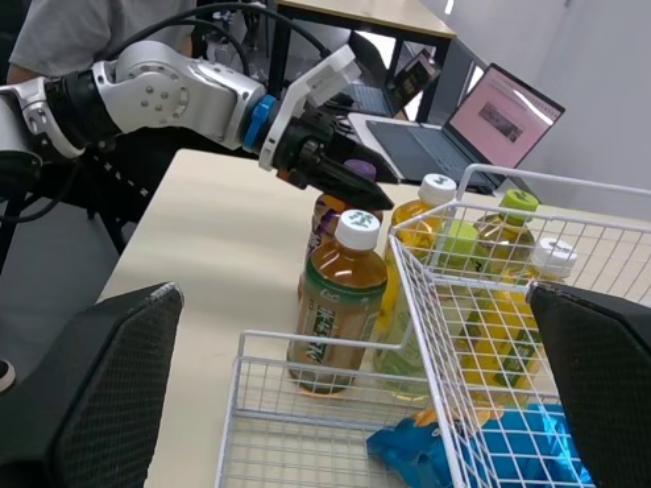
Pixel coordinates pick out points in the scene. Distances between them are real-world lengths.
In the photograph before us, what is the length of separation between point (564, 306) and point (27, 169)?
1.373 feet

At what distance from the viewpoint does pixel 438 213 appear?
1.019 ft

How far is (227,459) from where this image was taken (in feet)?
1.135

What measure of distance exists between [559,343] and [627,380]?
2.0cm

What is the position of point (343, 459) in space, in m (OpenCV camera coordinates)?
(0.013, 0.153, 0.363)

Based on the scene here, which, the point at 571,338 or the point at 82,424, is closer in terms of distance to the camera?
the point at 82,424

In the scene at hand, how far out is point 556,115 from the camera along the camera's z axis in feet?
3.663

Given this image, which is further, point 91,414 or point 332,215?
point 332,215

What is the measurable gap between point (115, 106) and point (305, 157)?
0.152 metres

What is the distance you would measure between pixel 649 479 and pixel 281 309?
16.70 inches

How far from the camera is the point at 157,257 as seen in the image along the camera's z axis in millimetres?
516

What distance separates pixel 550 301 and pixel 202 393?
1.115 feet

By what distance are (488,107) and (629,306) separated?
4.292 feet

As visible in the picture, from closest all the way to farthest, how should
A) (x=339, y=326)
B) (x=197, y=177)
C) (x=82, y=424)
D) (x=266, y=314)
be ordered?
1. (x=82, y=424)
2. (x=339, y=326)
3. (x=266, y=314)
4. (x=197, y=177)

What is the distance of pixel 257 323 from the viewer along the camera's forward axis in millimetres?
463

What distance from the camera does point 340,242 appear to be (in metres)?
0.364

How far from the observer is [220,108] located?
416 millimetres

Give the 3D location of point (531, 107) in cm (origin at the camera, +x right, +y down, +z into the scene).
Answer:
(46.9, -31.0, 117.5)

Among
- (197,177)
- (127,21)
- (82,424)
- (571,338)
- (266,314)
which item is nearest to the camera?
(82,424)

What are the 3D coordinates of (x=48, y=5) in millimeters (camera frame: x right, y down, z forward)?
(-466, -399, 856)

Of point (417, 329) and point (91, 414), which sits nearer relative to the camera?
point (91, 414)

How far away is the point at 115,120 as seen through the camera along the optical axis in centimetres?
40.5

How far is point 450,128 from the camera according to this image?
1383 millimetres
